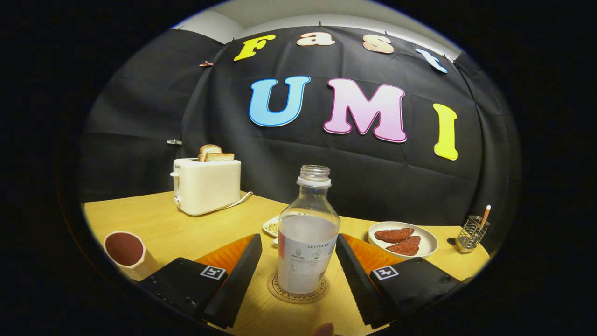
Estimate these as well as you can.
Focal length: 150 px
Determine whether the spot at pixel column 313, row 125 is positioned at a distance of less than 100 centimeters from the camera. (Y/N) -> Y
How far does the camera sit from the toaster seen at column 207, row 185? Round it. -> 37 centimeters
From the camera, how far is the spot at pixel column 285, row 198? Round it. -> 65 centimeters
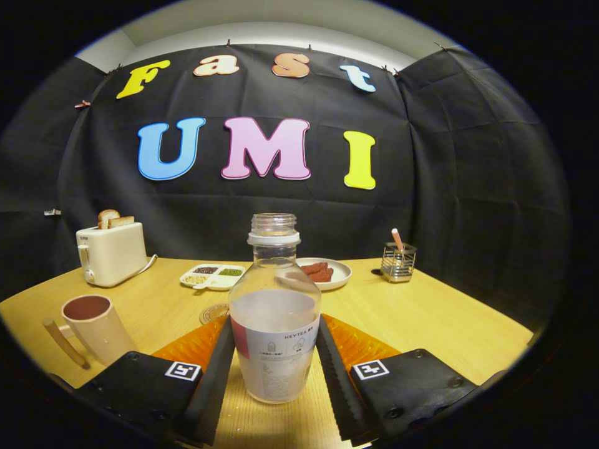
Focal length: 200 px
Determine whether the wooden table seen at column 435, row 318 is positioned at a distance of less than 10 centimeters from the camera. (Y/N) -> N
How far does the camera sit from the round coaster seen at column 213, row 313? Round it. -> 28 centimeters
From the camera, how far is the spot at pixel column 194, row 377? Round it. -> 5 centimeters
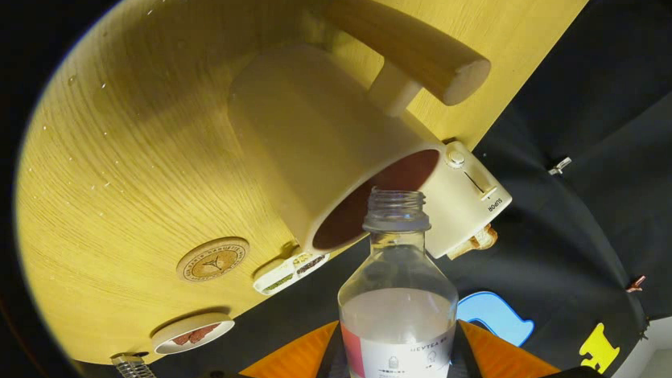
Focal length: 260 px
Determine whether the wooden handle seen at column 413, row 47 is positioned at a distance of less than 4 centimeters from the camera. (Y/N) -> N
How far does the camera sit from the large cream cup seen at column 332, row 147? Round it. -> 9 centimeters
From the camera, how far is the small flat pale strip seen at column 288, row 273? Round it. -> 41 centimeters
